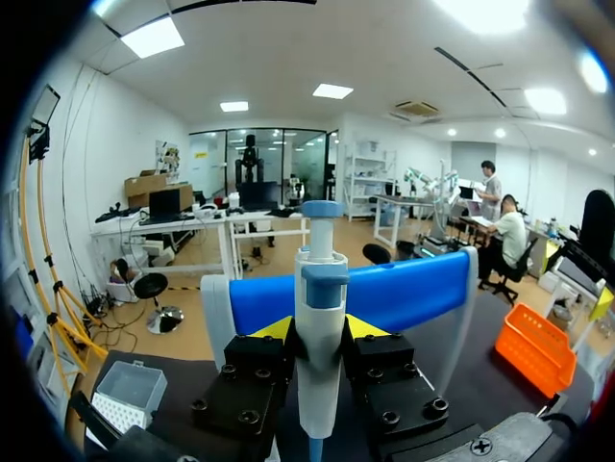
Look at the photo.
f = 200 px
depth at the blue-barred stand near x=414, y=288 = 17.6 centimeters
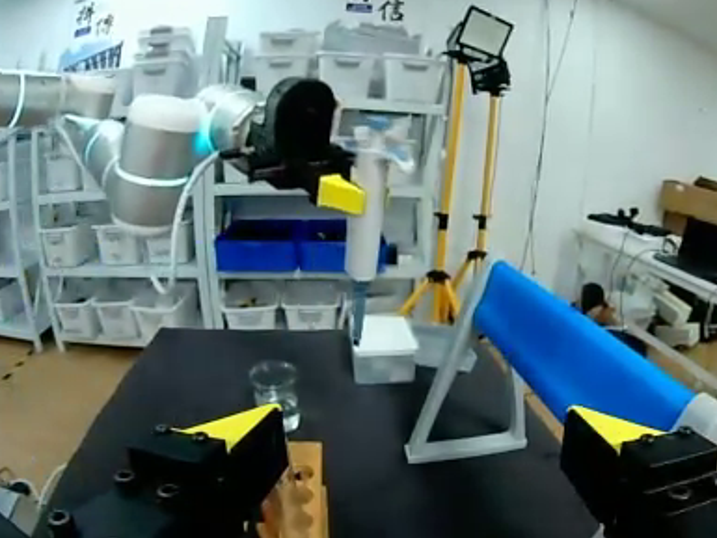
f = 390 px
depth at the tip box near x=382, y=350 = 61.7 centimeters
